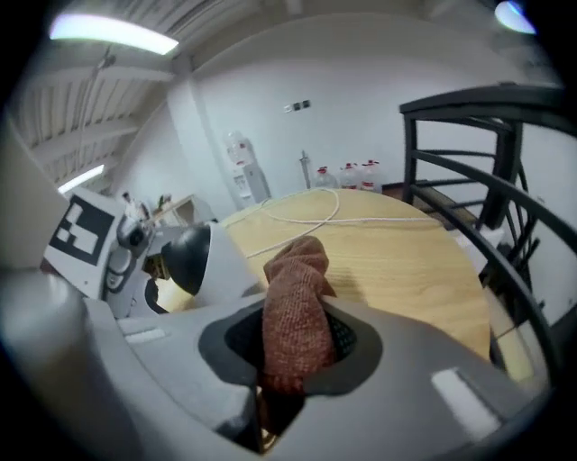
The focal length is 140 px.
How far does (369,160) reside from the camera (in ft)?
4.851

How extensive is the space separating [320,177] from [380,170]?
2.596 ft

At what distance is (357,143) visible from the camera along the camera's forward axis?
1.447 meters

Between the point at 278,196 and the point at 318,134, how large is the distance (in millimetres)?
1012

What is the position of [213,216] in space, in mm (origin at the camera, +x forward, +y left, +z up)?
(2439, 1515, 214)

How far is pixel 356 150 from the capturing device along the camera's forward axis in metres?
1.497

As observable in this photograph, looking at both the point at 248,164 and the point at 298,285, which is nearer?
the point at 298,285

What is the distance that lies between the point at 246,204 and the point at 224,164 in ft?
2.320

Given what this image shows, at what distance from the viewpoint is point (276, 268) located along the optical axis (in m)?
0.104

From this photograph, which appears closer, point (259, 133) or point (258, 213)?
point (258, 213)

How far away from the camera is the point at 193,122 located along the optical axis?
135.6 cm

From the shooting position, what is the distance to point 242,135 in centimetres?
157.9

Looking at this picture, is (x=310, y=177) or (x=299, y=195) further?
(x=310, y=177)

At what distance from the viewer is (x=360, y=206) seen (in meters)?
0.268

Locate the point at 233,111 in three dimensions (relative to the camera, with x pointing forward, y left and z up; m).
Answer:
(1.396, 0.754, 1.529)

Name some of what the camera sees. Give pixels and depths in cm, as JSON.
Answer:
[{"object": "brown cloth", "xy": [296, 298], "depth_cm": 7.1}]

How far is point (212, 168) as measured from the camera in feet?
5.662

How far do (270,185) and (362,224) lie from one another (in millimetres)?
1866
